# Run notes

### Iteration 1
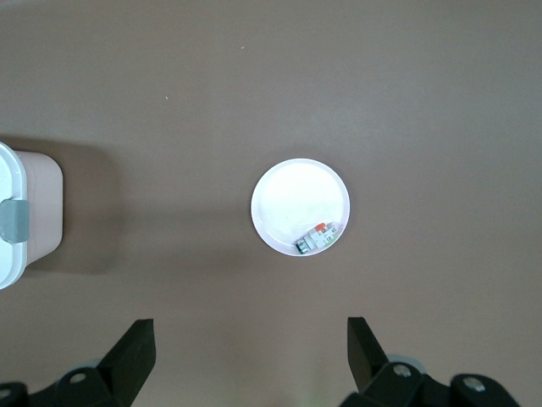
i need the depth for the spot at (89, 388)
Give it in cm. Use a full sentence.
The spot at (89, 388) sits 9.8 centimeters from the camera.

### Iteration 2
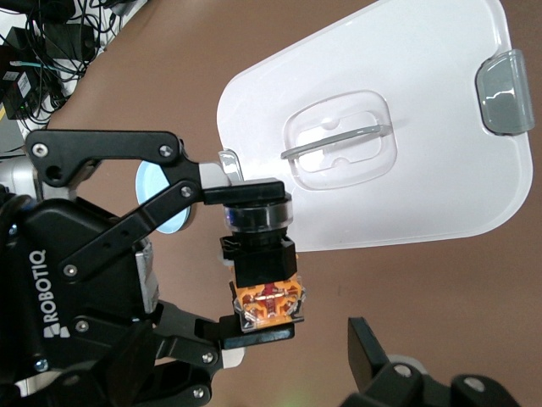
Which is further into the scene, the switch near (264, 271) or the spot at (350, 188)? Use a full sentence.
From the camera's viewpoint, the farther of the switch near (264, 271) and the spot at (350, 188) is the spot at (350, 188).
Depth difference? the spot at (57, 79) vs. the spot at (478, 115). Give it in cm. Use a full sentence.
Depth-wise, the spot at (57, 79) exceeds the spot at (478, 115) by 64.3 centimeters.
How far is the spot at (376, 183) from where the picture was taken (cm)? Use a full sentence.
The spot at (376, 183) lies at roughly 34.8 centimeters from the camera.

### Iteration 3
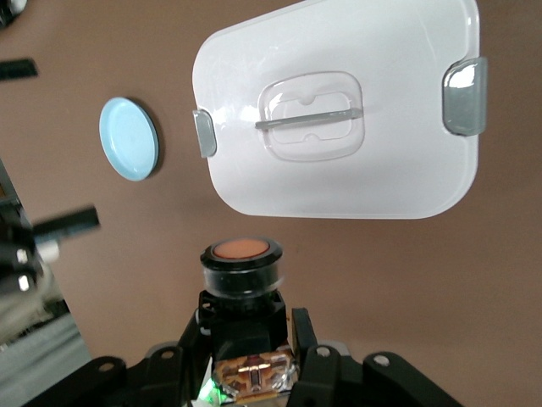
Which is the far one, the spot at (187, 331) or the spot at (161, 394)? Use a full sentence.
Checking the spot at (187, 331) against the spot at (161, 394), the farther from the camera turns out to be the spot at (187, 331).
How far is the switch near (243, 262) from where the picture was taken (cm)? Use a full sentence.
From where the picture was taken, the switch near (243, 262) is about 12.9 centimeters away.
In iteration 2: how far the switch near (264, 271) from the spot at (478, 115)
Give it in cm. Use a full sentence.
The switch near (264, 271) and the spot at (478, 115) are 25.2 centimeters apart.
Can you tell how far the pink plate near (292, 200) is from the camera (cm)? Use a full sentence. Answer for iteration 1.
The pink plate near (292, 200) appears at a camera distance of 62.6 centimeters.

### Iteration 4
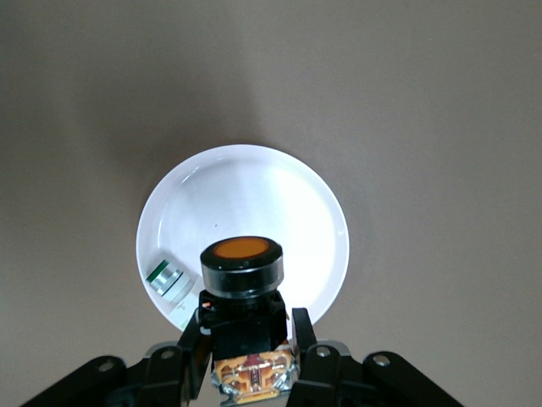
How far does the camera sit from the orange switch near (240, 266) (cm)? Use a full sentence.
Relative to the camera, the orange switch near (240, 266) sits at a depth of 12.7 centimeters.
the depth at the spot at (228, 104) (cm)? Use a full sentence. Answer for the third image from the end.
The depth of the spot at (228, 104) is 42.8 centimeters.
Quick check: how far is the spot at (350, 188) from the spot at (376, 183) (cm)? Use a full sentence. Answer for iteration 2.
The estimated distance from the spot at (376, 183) to the spot at (350, 188) is 3.0 centimeters.

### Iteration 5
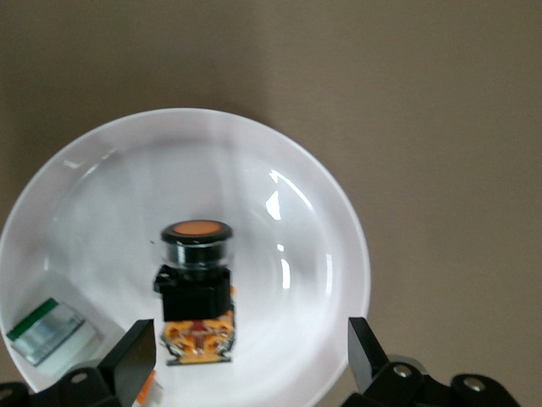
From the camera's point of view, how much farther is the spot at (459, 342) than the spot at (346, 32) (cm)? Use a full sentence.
Depth-wise, the spot at (459, 342) exceeds the spot at (346, 32) by 3.8 centimeters.
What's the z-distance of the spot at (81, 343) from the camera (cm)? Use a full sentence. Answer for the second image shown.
Relative to the camera, the spot at (81, 343) sits at a depth of 15.1 centimeters.
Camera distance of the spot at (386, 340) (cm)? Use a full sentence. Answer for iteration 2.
In camera coordinates, the spot at (386, 340) has a depth of 54.2 centimeters.
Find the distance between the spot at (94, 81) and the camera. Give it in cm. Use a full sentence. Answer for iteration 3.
From the lens, the spot at (94, 81) is about 75.0 centimeters away.
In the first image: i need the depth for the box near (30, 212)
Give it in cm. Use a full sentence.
In camera coordinates, the box near (30, 212) has a depth of 50.3 centimeters.
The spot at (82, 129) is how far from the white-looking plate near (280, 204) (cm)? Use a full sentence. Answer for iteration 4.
The actual distance between the white-looking plate near (280, 204) and the spot at (82, 129) is close to 18.3 centimeters.
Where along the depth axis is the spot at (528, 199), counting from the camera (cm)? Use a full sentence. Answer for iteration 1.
Looking through the camera, the spot at (528, 199) is about 62.0 centimeters away.
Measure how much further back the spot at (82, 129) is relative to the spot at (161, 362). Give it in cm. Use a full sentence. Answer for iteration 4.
The front-to-back separation from the spot at (161, 362) back to the spot at (82, 129) is 16.9 centimeters.
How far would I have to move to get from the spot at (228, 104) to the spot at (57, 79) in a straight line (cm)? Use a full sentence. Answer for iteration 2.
Measured point to point, the spot at (228, 104) and the spot at (57, 79) are 78.0 centimeters apart.
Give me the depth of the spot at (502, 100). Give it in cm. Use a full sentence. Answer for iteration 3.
The z-distance from the camera to the spot at (502, 100) is 40.4 centimeters.
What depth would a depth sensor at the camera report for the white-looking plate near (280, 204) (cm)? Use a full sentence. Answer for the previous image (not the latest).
The z-distance from the camera to the white-looking plate near (280, 204) is 29.3 centimeters.
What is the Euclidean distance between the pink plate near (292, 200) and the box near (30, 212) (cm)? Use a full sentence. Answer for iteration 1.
As the crow flies, the pink plate near (292, 200) to the box near (30, 212) is 43.2 centimeters.
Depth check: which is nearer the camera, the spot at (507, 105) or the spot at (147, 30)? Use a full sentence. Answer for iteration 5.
Out of the spot at (507, 105) and the spot at (147, 30), closest to the camera is the spot at (147, 30).
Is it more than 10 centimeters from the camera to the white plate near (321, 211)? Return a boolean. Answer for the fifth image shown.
True
